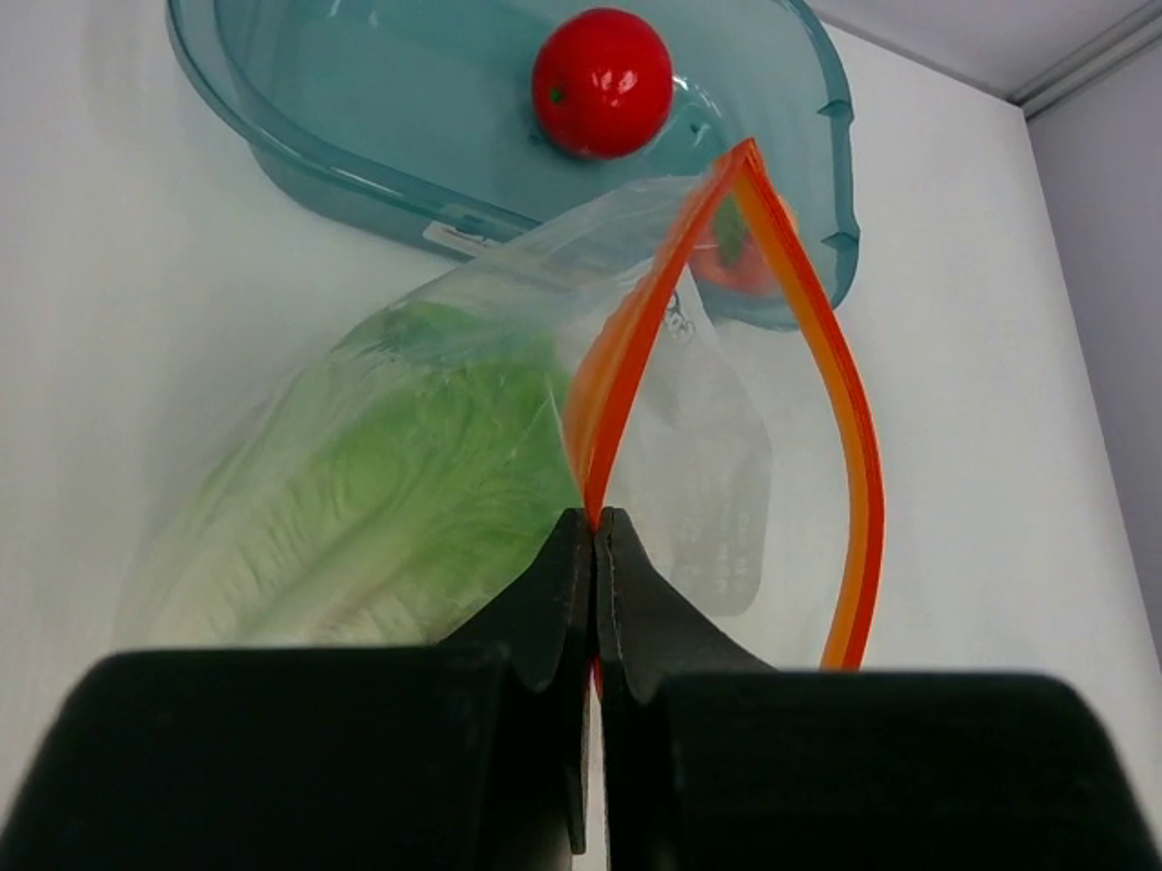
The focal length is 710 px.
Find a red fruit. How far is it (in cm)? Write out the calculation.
Pixel: (603, 71)
Edges: (532, 84), (672, 84)
Size in the image = 672 - 532 = 140 px
Actual size ≈ 8.1 cm
Depth = focal length · actual size / size in the image = 710 · 8.1 / 140 = 41.1 cm
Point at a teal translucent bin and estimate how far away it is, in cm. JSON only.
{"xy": [385, 109], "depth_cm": 39.1}
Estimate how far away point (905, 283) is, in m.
0.571
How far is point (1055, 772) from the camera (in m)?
0.031
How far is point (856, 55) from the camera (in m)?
0.622
